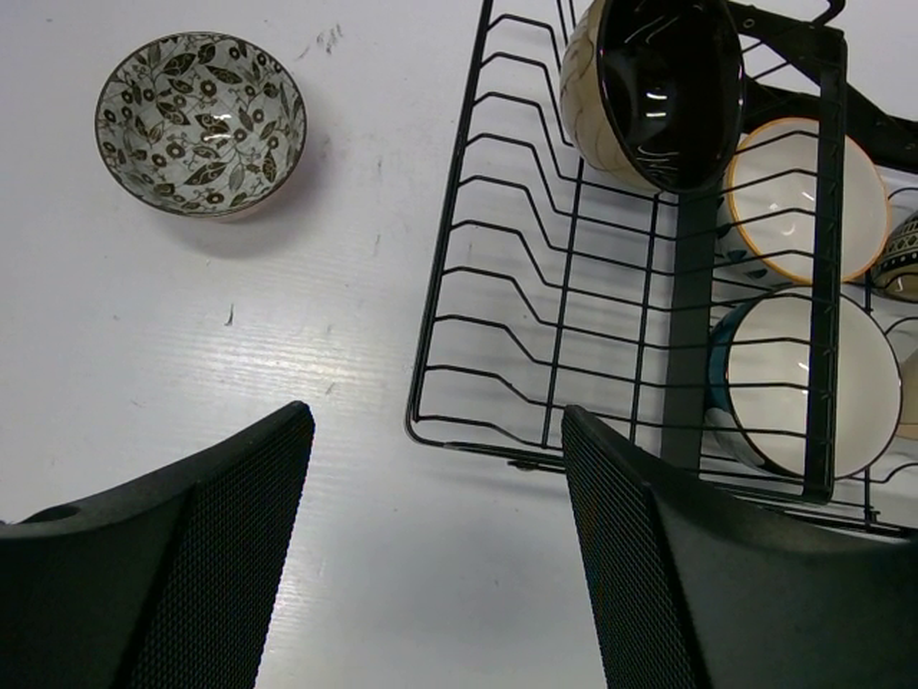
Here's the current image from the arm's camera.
**Question:** How about the patterned bowl at pixel 198,115, does it exceed 8 centimetres across? Write 1 for yes and 0 for no.
**Answer:** 1

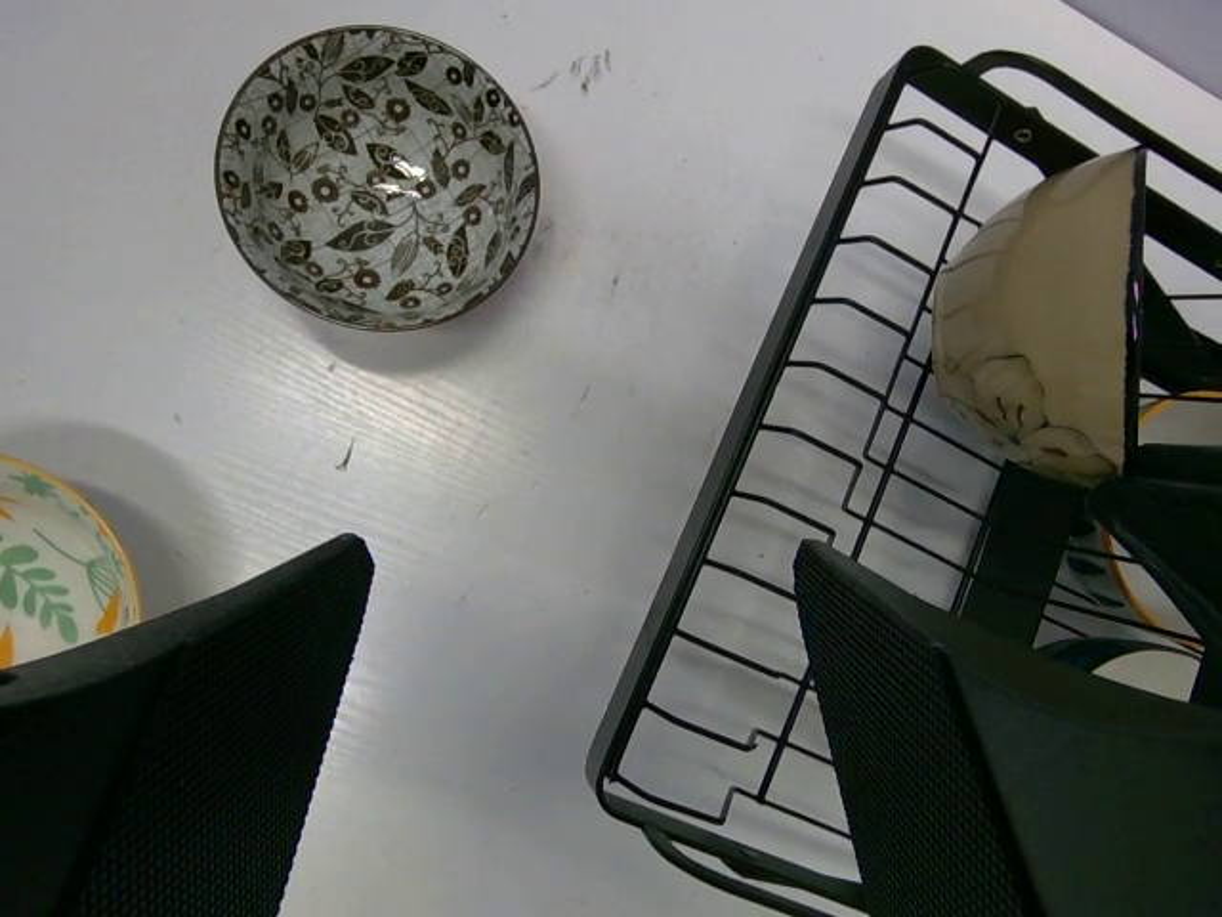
**Question:** How about the cream painted bowl at pixel 1037,300, does it exceed 4 centimetres across? Write 1 for yes and 0 for no.
**Answer:** 1

